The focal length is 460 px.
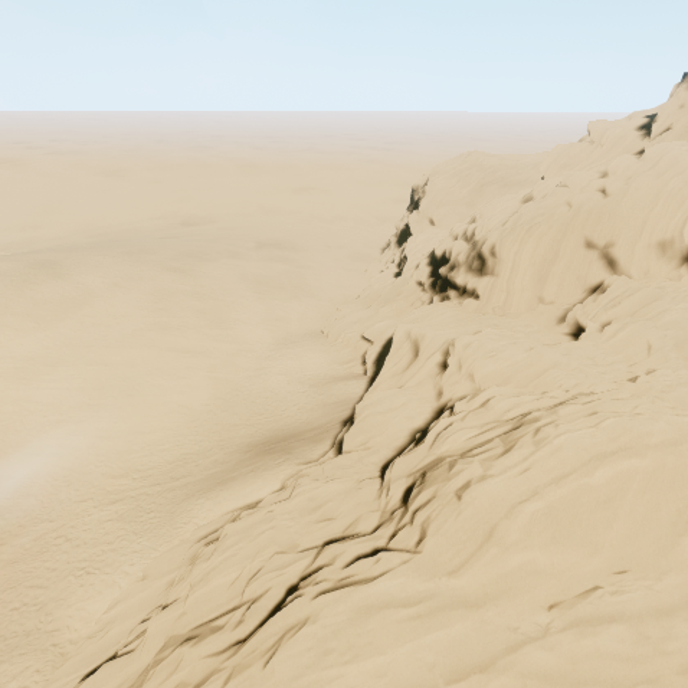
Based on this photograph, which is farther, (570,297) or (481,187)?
(481,187)

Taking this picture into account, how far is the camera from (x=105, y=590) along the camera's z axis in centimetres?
2160

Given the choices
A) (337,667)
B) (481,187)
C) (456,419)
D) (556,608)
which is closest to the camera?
(337,667)

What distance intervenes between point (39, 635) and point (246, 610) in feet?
40.7

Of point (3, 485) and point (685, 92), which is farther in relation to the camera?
point (685, 92)

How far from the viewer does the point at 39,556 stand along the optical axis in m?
23.3

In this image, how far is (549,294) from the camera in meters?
29.6

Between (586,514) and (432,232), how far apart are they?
130ft

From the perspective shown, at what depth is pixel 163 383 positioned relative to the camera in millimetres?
34687

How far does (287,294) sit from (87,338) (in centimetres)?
2196

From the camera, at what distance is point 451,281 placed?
36.3 metres

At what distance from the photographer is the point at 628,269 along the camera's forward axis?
2663 centimetres

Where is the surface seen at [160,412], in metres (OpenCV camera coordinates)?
(-13.29, 4.95, 32.62)

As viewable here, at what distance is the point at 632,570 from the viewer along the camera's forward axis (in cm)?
1346

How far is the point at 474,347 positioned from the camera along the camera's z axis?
2301cm

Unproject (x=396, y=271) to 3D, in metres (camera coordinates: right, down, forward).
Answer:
(6.00, -8.44, 54.18)

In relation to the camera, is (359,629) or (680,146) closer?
(359,629)

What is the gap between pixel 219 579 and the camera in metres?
16.8

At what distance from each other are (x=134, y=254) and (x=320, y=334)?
2548 cm

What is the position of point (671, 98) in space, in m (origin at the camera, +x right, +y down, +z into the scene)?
(23.85, -17.91, 34.91)

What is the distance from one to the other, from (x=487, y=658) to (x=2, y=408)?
32080 millimetres

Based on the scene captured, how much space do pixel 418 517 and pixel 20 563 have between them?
2168cm

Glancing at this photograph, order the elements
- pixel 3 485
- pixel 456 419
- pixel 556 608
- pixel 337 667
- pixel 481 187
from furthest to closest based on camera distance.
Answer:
pixel 481 187
pixel 3 485
pixel 456 419
pixel 556 608
pixel 337 667
